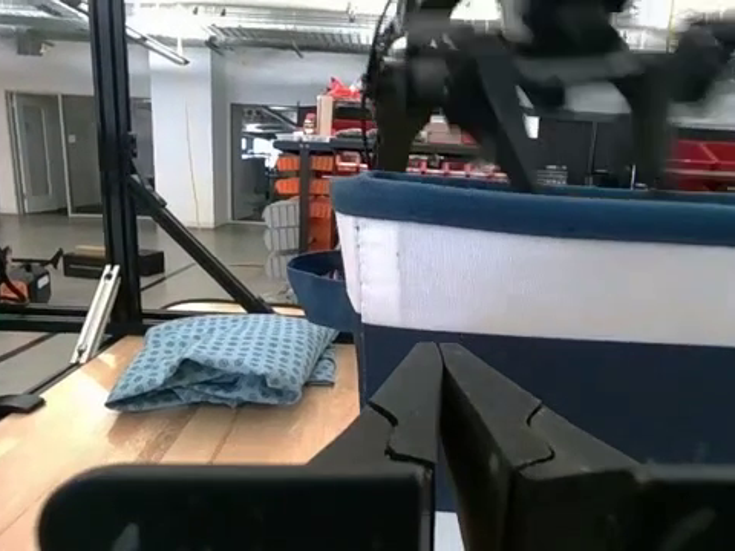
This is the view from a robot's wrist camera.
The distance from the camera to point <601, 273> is 5.2 inches.
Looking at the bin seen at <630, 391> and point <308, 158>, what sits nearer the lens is the bin seen at <630, 391>.
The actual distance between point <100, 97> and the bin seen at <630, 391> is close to 29.4 inches.
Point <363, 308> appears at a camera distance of 5.6 inches.
